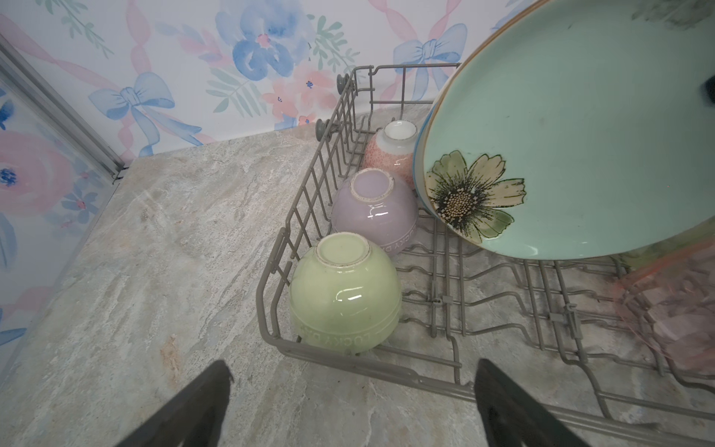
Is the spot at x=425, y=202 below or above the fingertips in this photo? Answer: In the photo, the spot at x=425, y=202 is above the fingertips.
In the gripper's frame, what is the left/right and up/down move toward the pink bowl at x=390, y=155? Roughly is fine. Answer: Roughly 6 cm to the right and 2 cm up.
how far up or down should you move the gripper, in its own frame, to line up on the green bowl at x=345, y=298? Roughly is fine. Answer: The up/down move of the end effector in its own frame that lines it up with the green bowl at x=345, y=298 is 5 cm down.
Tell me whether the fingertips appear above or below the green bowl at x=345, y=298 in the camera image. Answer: The fingertips appear below the green bowl at x=345, y=298 in the camera image.
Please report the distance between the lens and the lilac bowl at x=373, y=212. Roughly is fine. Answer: That's 28 cm.
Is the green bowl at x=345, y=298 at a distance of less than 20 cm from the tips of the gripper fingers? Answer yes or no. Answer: yes
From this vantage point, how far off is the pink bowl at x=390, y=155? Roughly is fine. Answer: About 33 cm from the camera.
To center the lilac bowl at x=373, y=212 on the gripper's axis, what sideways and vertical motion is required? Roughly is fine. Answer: The alignment correction needed for the lilac bowl at x=373, y=212 in the tool frame is 3 cm to the right and 2 cm down.
